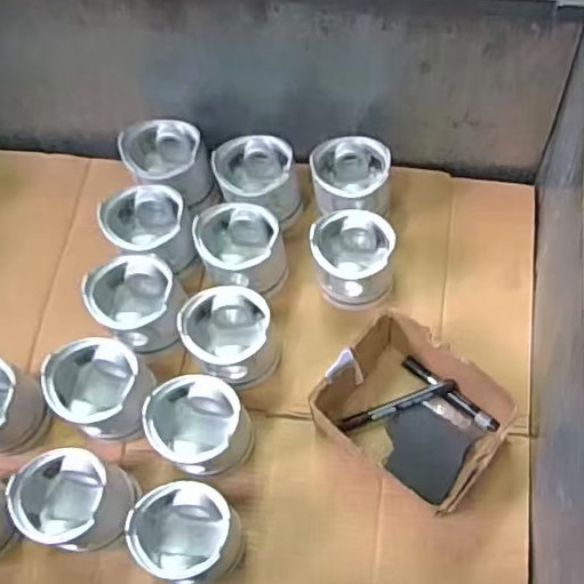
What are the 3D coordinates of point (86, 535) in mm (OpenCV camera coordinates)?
(-219, 266, 711)

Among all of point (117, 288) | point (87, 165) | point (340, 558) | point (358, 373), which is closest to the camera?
point (340, 558)

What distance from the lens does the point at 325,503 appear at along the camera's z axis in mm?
749

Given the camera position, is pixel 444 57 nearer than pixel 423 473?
No

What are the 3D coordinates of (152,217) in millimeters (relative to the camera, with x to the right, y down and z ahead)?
(-176, -90, 939)

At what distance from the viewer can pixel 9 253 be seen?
3.142ft

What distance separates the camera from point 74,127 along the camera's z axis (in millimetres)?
1071

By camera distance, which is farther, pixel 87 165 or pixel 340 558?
pixel 87 165

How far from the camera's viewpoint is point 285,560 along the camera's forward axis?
0.722 m

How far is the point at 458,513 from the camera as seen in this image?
2.365ft

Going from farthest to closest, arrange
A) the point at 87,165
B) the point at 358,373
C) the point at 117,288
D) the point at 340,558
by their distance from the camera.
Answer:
1. the point at 87,165
2. the point at 117,288
3. the point at 358,373
4. the point at 340,558

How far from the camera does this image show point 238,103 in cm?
94.8

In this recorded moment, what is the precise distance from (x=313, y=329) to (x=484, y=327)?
9.13 inches

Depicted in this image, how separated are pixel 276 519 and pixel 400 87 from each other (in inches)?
22.54

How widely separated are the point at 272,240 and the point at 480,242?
11.78 inches

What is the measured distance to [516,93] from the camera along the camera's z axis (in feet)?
2.763

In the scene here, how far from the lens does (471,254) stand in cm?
91.3

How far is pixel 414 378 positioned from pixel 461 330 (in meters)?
0.115

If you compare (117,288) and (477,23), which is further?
(117,288)

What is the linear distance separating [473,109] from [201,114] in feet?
1.216

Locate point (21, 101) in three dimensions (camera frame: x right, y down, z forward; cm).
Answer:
(-36.2, -25.2, 104.5)

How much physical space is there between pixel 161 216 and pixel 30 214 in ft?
0.589

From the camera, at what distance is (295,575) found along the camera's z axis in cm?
71.2
